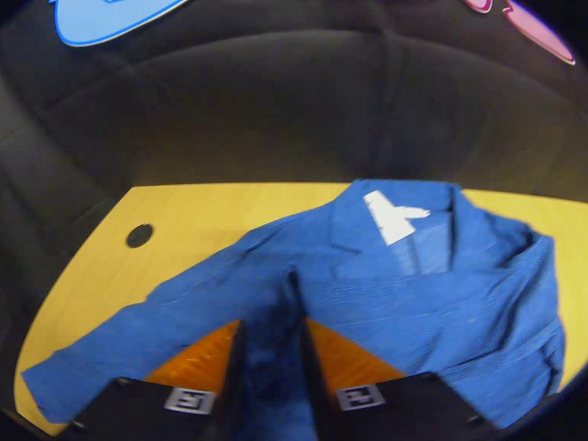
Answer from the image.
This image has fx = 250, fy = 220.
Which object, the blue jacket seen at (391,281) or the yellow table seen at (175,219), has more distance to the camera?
It's the yellow table.
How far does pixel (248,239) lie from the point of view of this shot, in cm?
Maybe 26.9 centimeters.
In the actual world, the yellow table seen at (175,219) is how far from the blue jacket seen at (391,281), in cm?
My estimate is 28.4 centimeters.
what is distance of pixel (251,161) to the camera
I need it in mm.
336 millimeters from the camera.
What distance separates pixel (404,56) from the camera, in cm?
It's roughly 18.0 centimeters from the lens.
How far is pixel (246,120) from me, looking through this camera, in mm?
About 278 millimeters from the camera.
